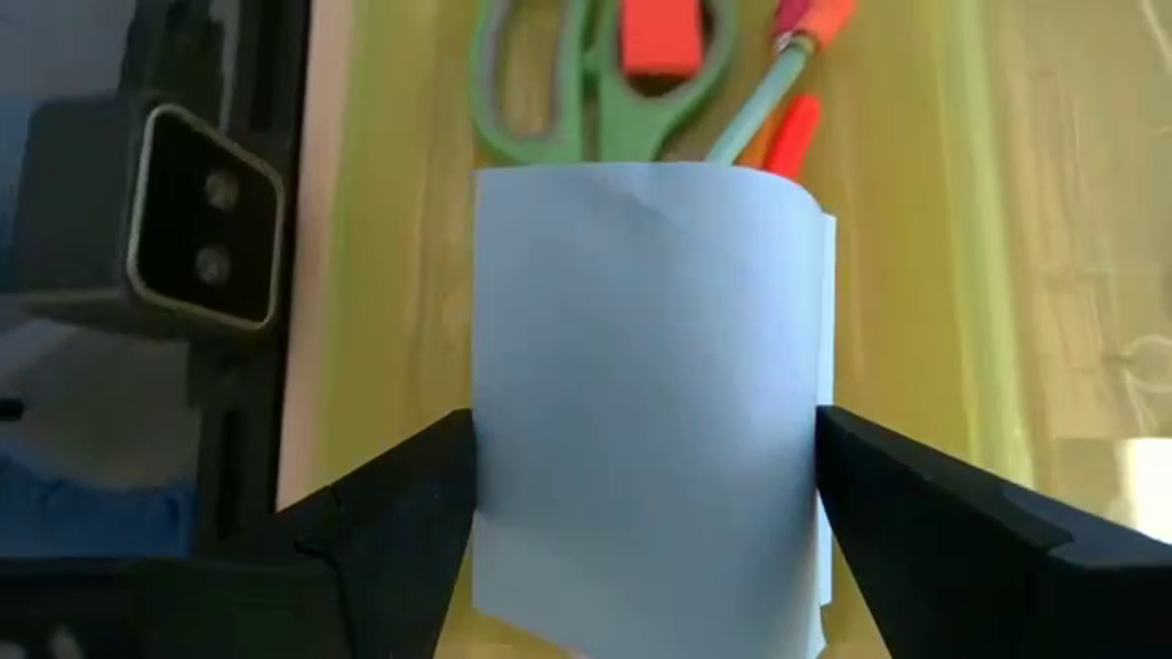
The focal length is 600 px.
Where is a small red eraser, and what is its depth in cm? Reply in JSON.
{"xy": [661, 28], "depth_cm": 16.0}
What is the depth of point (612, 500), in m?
0.088
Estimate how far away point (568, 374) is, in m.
0.089
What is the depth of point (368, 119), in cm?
17.5
